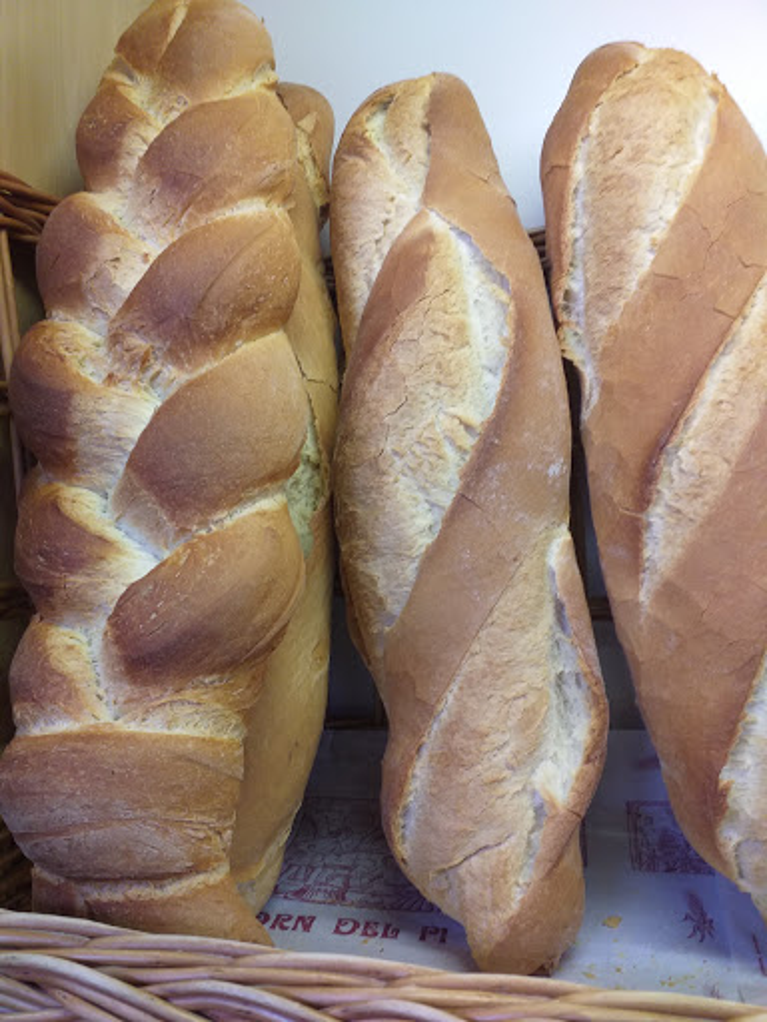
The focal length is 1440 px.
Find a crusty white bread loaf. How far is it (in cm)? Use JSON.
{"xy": [460, 521], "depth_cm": 57.2}
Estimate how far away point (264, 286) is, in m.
0.562
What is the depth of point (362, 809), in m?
0.704
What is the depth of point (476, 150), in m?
0.640
